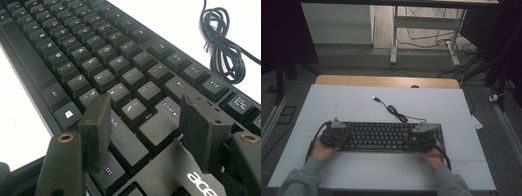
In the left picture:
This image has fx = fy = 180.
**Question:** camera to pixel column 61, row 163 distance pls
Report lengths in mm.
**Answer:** 57 millimeters

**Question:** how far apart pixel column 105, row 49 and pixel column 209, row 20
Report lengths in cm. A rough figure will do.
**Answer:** 13 centimeters

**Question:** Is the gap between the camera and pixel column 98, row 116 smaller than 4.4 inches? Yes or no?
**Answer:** yes

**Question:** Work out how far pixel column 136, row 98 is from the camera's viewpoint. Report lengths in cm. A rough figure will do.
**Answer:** 14 centimeters

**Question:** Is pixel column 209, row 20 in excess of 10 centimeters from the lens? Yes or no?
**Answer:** yes

